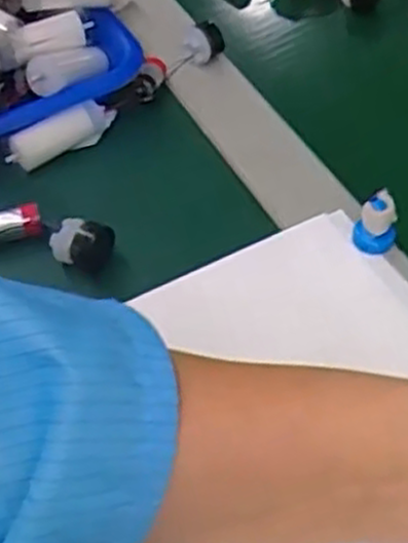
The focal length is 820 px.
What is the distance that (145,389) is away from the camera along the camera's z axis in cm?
26.3

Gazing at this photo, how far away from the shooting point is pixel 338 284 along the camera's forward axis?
14.97 inches

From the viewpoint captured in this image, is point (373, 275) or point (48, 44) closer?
point (373, 275)

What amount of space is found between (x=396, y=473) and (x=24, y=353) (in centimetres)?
12.1

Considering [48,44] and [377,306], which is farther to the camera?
[48,44]

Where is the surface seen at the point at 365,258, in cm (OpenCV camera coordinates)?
(7.4, -0.7, 38.0)

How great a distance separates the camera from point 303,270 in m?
0.380

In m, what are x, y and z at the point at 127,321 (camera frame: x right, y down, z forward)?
(-0.026, 0.017, 0.283)

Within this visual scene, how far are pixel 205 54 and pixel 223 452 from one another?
26.2cm

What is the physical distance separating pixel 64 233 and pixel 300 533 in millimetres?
164

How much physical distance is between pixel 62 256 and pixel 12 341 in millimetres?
123

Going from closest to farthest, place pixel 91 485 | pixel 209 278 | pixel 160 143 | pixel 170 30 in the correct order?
pixel 91 485
pixel 209 278
pixel 160 143
pixel 170 30

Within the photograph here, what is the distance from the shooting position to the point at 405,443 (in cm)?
26.3

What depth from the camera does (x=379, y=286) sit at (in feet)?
1.247

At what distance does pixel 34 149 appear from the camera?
41.7 cm

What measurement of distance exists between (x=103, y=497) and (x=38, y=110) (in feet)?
0.730

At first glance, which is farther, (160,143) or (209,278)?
(160,143)

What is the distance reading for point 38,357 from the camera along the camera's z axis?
0.253 m

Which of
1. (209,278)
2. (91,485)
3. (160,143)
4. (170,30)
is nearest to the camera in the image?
(91,485)

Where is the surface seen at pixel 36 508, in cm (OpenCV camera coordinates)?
(-4.9, 6.9, 24.8)

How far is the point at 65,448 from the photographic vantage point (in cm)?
24.8

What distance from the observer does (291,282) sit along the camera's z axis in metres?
0.380

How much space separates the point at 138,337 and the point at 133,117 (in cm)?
18.7
